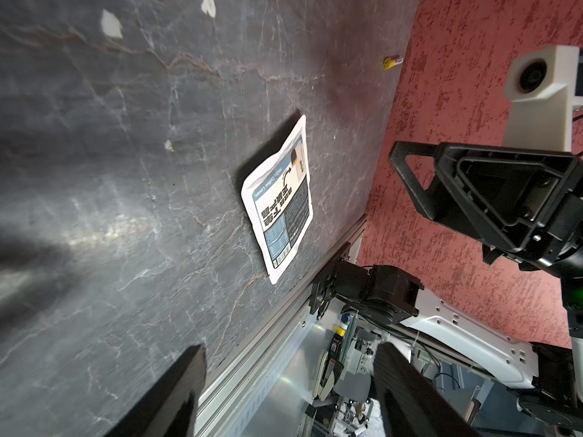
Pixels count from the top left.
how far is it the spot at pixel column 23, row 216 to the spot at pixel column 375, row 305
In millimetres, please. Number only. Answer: 429
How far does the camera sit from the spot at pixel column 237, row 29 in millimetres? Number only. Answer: 131
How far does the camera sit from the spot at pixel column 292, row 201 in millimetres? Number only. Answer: 229
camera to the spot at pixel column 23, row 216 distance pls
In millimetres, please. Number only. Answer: 77
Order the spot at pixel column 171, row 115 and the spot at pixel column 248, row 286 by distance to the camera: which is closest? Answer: spot at pixel column 171, row 115
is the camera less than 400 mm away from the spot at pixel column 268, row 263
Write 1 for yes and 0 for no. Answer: 1
